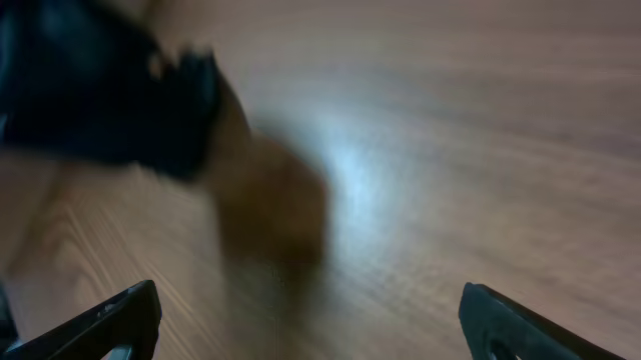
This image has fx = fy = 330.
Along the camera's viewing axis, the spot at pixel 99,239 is 55 centimetres out.
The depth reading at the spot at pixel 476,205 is 25 centimetres.
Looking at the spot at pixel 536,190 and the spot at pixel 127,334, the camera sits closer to the spot at pixel 127,334.
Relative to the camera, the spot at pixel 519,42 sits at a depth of 28 centimetres.
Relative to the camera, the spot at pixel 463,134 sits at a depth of 28 centimetres.
